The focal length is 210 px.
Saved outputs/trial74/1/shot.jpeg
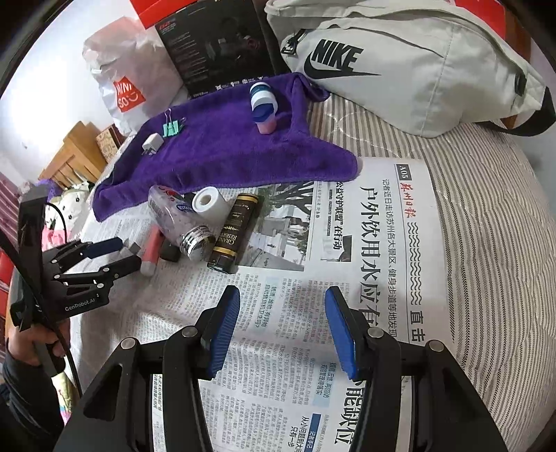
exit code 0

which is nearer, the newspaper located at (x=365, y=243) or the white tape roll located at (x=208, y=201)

Looks like the newspaper.

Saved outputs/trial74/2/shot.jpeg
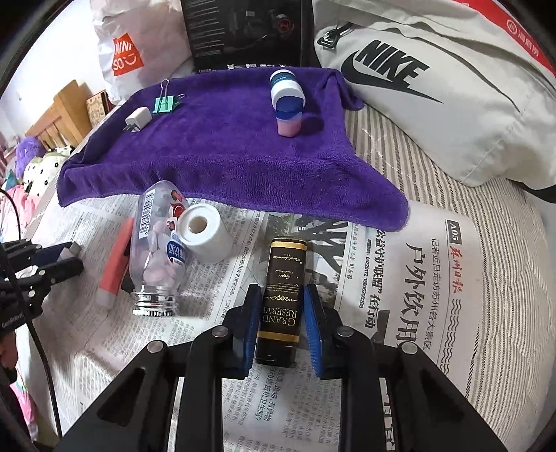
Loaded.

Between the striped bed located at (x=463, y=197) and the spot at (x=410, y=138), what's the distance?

Just about 0.092 m.

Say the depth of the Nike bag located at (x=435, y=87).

Its depth is about 0.124 m.

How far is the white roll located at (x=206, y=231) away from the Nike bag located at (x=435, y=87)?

Somewhere around 0.231 m.

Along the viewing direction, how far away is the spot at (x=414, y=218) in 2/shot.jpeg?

The depth is 0.138 m.

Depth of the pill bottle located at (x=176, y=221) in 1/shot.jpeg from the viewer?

The camera is 0.167 m from the pill bottle located at (x=176, y=221) in 1/shot.jpeg.

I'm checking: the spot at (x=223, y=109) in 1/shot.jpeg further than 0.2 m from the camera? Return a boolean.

true

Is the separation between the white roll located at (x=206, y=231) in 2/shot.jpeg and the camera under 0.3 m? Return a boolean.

true

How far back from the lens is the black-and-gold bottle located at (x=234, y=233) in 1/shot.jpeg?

About 0.180 m.

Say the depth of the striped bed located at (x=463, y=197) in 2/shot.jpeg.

Its depth is about 0.159 m.

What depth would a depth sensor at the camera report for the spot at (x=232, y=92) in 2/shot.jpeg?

Depth: 0.244 m.

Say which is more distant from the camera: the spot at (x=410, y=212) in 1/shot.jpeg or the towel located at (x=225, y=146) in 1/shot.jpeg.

I think the towel located at (x=225, y=146) in 1/shot.jpeg.

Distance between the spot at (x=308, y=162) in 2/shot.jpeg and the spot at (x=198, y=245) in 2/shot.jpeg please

Somewhere around 0.081 m.

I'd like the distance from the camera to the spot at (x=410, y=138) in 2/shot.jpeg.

Its depth is about 0.199 m.

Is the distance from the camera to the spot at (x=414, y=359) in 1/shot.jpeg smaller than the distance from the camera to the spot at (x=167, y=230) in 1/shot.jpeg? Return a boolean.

true

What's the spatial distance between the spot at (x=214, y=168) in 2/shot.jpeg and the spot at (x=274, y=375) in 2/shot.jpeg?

Straight line: 0.133 m.

